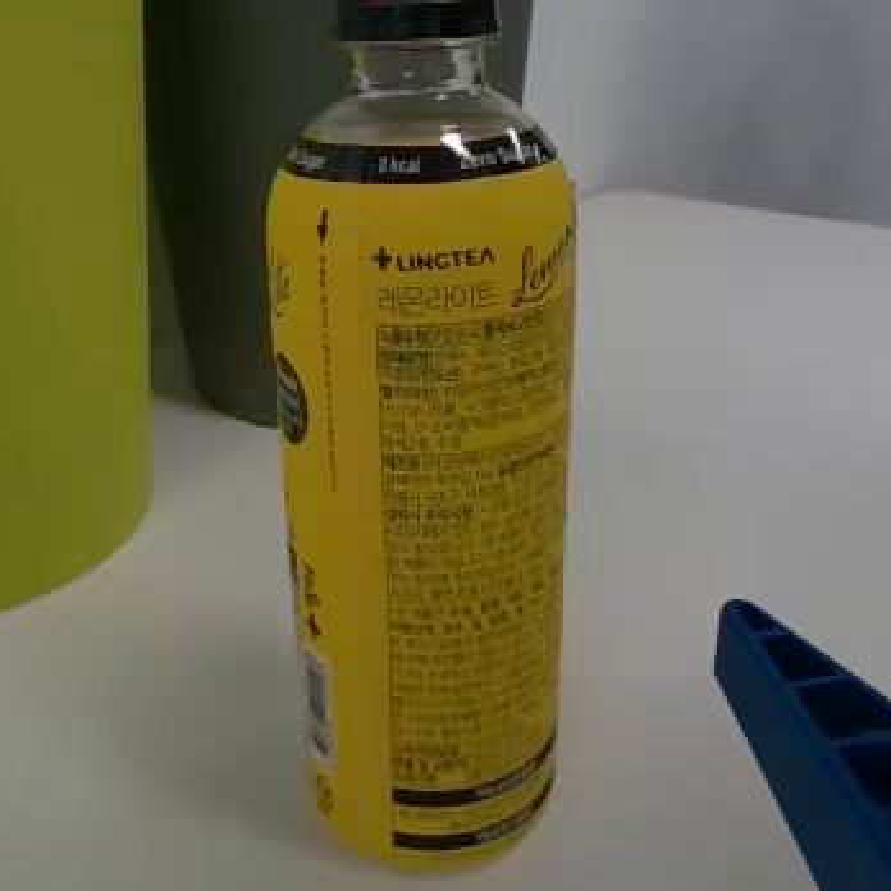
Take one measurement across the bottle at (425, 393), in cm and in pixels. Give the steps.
Real span ≈ 5.9 cm
Opposite edges: (277, 393), (569, 393)
Apparent span = 569 - 277 = 292 px
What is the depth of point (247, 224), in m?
0.419
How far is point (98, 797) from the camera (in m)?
0.258
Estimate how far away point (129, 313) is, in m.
0.360
